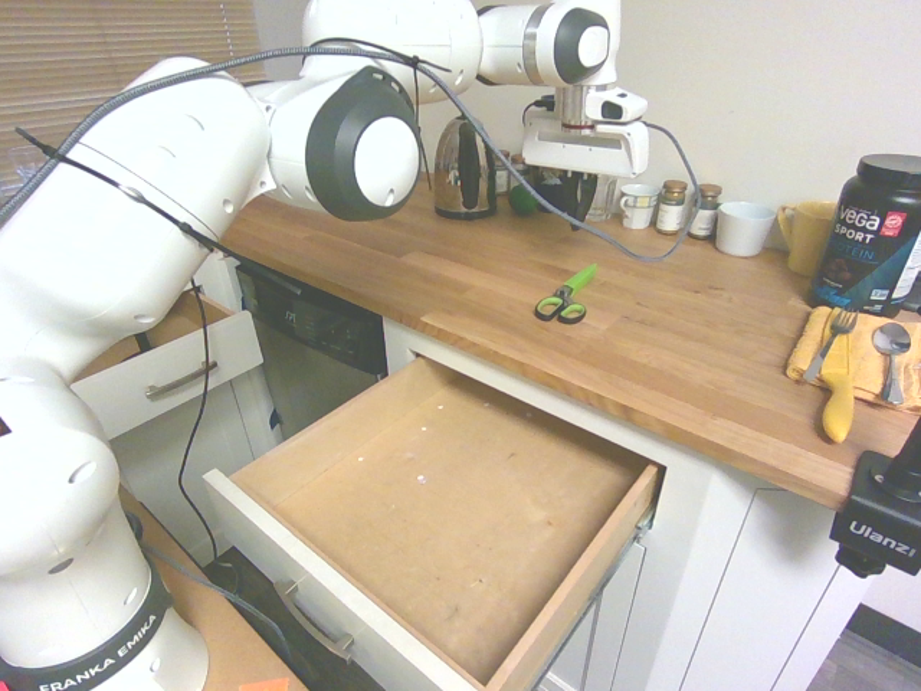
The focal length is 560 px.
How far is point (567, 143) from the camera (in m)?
0.843
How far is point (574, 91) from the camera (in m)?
0.774
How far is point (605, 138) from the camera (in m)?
0.806
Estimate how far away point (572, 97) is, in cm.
78.0
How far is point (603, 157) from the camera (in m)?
0.817
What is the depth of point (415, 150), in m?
0.457
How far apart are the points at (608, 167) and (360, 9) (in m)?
0.472
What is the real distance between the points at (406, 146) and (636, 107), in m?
0.455
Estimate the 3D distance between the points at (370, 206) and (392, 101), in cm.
8.2
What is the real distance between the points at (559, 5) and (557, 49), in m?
0.055
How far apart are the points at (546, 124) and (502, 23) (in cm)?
17.6
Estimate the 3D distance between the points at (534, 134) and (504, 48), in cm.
17.6
